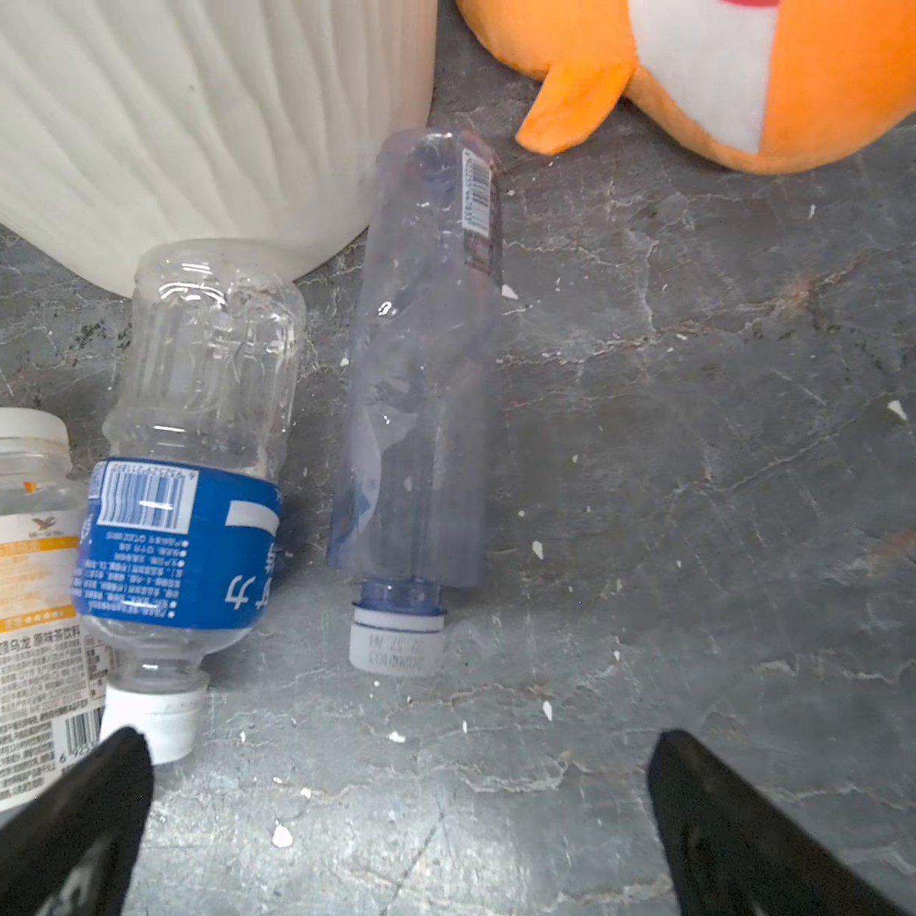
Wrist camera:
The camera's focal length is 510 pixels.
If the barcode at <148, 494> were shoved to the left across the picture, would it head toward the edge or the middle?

the edge

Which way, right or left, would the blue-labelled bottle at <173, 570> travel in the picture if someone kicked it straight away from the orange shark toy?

left

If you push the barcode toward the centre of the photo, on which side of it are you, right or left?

left

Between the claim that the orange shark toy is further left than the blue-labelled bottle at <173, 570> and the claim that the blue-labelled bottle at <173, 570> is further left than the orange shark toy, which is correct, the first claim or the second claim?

the second claim

